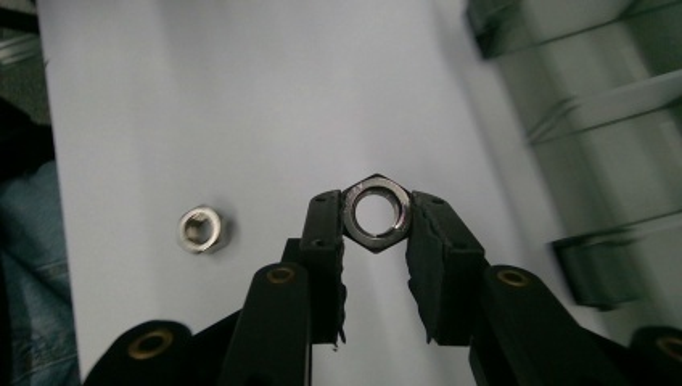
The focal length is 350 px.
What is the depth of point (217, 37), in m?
0.199
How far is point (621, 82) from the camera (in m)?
0.162
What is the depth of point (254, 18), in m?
0.199
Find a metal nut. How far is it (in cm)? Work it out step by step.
Location: (200, 229)
Edge pixels: (201, 206), (201, 253)
Span in pixels = 253 - 206 = 47 px
True span ≈ 2.2 cm
Distance from the camera = focal length × true span / span in pixels = 350 × 2.2 / 47 = 16.4 cm
